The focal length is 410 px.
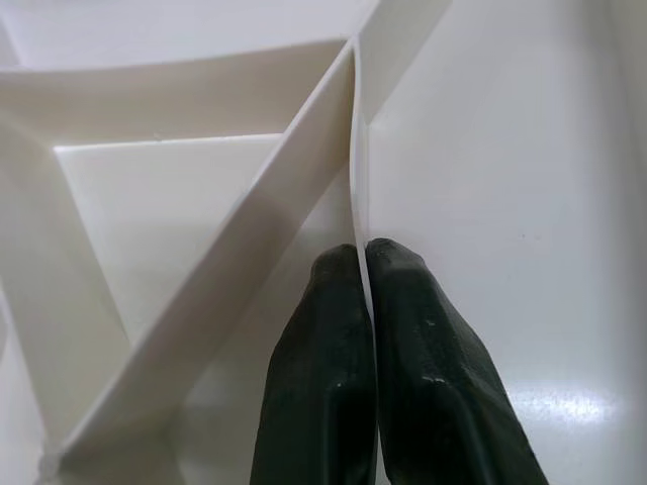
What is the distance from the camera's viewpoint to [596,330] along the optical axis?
0.295ft

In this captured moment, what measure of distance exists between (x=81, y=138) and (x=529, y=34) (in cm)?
14.8

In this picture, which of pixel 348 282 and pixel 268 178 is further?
pixel 268 178

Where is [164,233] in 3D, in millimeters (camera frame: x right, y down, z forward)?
(-51, -2, 129)

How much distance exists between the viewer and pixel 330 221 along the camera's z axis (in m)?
0.115

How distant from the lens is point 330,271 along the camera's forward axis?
0.075 m

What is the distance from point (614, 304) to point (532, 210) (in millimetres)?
28

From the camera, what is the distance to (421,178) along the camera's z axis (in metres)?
0.110

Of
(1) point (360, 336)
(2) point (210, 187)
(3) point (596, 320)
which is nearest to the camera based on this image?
(1) point (360, 336)

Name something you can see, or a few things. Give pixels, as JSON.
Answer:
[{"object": "thin rib", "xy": [354, 193]}]

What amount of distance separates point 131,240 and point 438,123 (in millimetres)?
101

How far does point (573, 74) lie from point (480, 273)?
0.061m

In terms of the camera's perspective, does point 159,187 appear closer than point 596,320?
No

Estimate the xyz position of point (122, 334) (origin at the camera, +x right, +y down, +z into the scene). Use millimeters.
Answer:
(-59, 27, 118)

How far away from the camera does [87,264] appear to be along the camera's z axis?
13.2 cm

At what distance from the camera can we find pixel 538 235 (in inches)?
3.92

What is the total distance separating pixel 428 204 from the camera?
108 millimetres

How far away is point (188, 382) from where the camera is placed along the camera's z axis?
0.343ft
